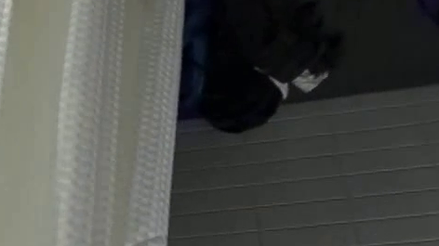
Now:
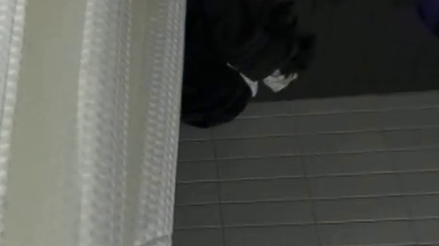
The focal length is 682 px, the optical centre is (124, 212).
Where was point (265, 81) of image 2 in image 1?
[295, 82]
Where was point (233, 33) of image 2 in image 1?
[258, 37]
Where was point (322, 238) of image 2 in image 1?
[361, 236]
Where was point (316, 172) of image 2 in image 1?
[353, 170]
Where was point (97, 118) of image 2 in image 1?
[77, 127]
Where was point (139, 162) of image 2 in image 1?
[131, 168]
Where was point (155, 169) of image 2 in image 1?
[149, 173]
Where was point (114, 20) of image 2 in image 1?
[97, 34]
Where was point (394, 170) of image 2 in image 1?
[434, 163]
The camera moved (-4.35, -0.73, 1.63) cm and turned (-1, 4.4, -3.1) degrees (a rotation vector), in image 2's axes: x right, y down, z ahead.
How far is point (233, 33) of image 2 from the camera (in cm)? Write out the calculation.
In image 1: (258, 37)
Lens distortion: small
With the camera's turn undone = (258, 37) rotated by (1, -4.4, 3.1) degrees = (214, 33)
Parallax in x = 214 − 233 = -19 px
Pixels from centre = 214 − 124 = 90 px
Depth = (focal length × move right − pixels from centre × move ahead) ÷ parallax = (682 × (-4.35) − 90 × 1.63) ÷ (-19) = (-2966.7 − 146.7) ÷ (-19) = -3113.4 ÷ (-19) = 163.9 cm
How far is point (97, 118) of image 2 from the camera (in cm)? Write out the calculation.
In image 1: (77, 127)
Lens distortion: small
With the camera's turn undone = (77, 127) rotated by (1, -4.4, 3.1) degrees = (29, 110)
Parallax in x = 29 − 97 = -68 px
Pixels from centre = 29 − 124 = -95 px
Depth = (focal length × move right − pixels from centre × move ahead) ÷ parallax = (682 × (-4.35) − (-95) × 1.63) ÷ (-68) = (-2966.7 − (-154.85)) ÷ (-68) = -2811.85 ÷ (-68) = 41.4 cm
